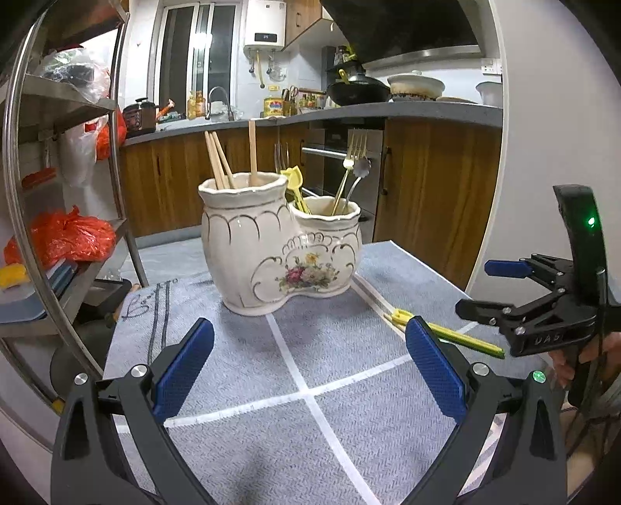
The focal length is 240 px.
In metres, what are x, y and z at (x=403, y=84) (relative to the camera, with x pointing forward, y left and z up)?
(0.693, -0.372, 0.657)

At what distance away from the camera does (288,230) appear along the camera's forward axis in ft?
0.71

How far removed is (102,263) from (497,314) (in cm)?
73.3

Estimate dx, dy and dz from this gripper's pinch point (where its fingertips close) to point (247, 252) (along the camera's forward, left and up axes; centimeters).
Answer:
(6.5, 5.0, 3.7)

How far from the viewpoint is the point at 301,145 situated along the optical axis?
47.54 inches

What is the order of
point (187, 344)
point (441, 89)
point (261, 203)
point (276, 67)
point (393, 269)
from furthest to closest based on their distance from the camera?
point (276, 67) → point (441, 89) → point (393, 269) → point (261, 203) → point (187, 344)

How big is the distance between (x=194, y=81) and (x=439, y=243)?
2302 millimetres

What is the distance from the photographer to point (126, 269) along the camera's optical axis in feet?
3.96

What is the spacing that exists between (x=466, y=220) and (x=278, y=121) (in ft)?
4.51

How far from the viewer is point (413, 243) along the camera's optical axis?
0.63 meters

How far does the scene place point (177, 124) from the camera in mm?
1594

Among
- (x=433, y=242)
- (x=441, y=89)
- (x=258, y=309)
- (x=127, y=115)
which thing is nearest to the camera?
(x=258, y=309)

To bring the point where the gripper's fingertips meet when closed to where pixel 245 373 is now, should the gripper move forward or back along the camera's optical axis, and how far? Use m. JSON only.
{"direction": "forward", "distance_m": 0.047}

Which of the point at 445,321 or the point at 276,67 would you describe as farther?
the point at 276,67

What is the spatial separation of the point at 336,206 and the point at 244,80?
211.9cm

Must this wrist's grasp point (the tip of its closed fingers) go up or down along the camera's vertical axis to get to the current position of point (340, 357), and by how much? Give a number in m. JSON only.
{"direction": "down", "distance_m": 0.056}

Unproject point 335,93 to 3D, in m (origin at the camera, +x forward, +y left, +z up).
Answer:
(1.031, -0.146, 0.840)

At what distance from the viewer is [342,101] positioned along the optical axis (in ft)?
3.50

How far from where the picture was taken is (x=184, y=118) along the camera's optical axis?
5.443ft

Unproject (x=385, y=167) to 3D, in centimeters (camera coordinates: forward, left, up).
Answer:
(67.1, -24.2, 26.7)

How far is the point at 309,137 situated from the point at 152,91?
1669 millimetres

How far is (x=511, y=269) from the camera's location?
0.18 meters

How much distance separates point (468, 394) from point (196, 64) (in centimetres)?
252.2

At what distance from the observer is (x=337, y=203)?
27.8cm

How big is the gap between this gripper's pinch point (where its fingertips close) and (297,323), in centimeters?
11.1

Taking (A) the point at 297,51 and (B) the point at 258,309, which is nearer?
(B) the point at 258,309

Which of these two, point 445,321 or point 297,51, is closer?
point 445,321
